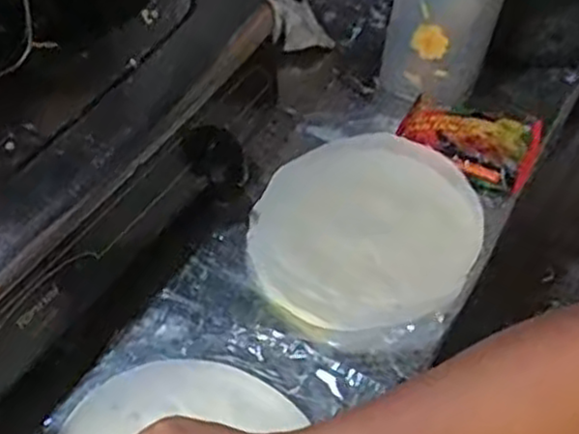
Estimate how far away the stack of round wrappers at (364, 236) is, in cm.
71.5
